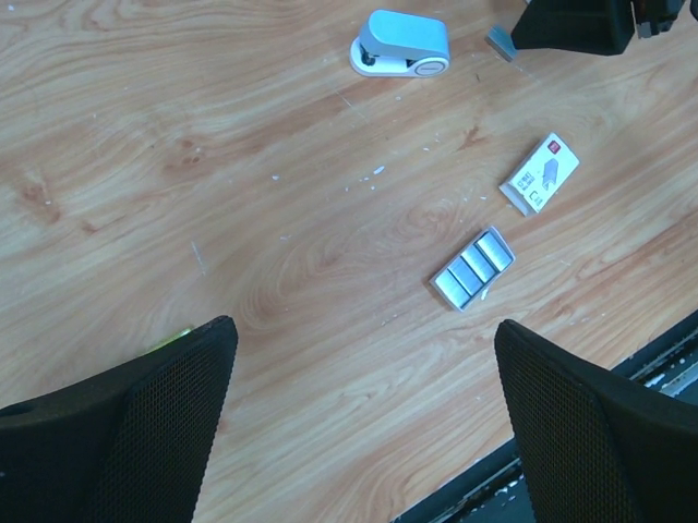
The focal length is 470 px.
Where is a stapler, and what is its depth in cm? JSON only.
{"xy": [400, 43], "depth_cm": 29.2}
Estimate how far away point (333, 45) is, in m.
0.323
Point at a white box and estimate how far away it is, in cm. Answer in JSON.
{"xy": [536, 180], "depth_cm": 33.3}
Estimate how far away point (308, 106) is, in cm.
31.7
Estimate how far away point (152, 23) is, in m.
0.298
